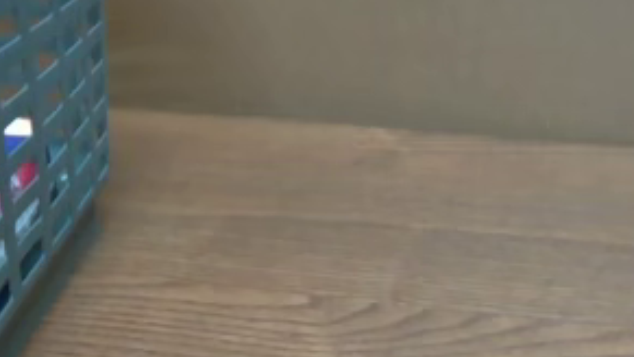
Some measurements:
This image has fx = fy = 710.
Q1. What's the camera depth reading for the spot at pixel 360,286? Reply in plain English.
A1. The spot at pixel 360,286 appears at a camera distance of 0.421 m.

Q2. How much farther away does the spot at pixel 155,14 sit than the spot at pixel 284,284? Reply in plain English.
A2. The difference in camera distance, the spot at pixel 155,14 minus the spot at pixel 284,284, is 0.217 m.

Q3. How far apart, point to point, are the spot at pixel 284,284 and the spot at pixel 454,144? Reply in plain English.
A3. The actual distance between the spot at pixel 284,284 and the spot at pixel 454,144 is close to 0.239 m.

